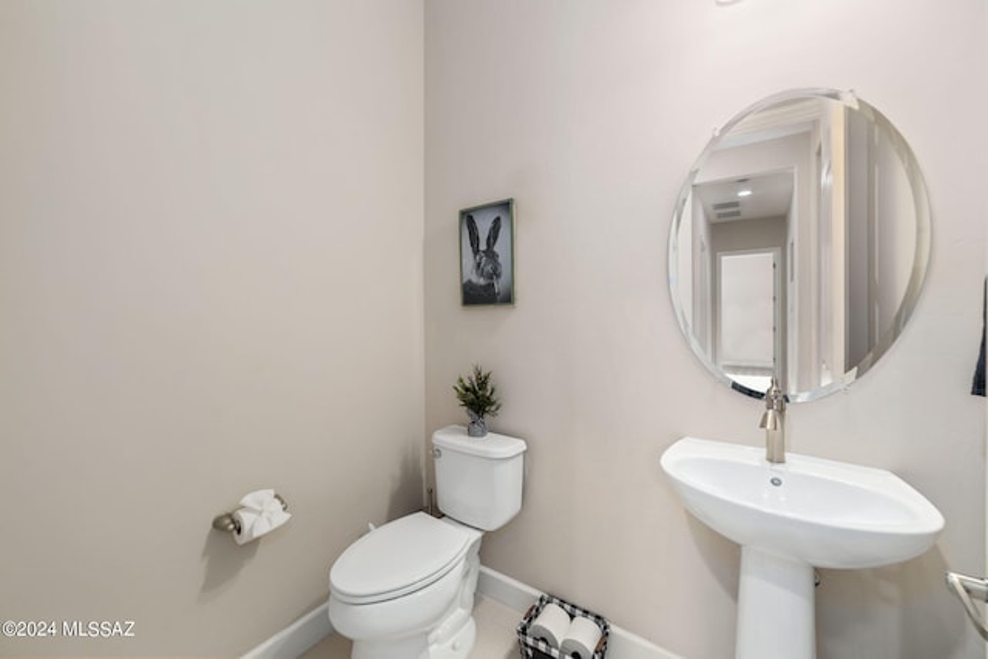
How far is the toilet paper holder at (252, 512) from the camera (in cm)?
118.2
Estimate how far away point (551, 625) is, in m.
1.324
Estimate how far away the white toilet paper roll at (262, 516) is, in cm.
122.2
